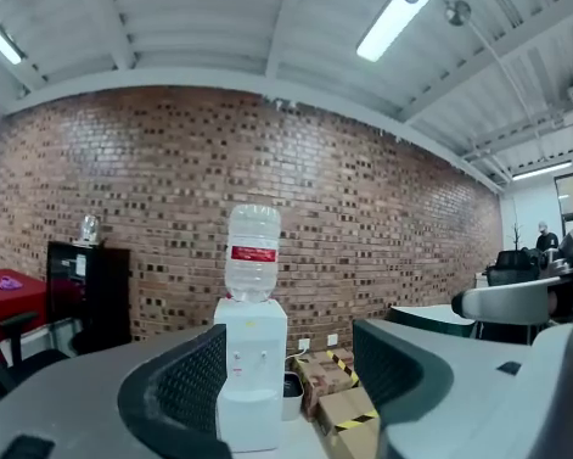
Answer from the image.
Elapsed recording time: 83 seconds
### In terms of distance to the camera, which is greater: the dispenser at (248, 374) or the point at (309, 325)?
the point at (309, 325)

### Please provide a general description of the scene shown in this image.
The image shows a spacious indoor room with a long patterned wall beneath a high ceiling fitted with bright strip lights. A water cooler stands near the centre, with packages on the floor beside it. Dark gripper parts are visible in the foreground, and furniture can be seen on both sides.

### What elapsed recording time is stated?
83 seconds

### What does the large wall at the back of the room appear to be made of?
Brick

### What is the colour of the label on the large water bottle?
The label is red.

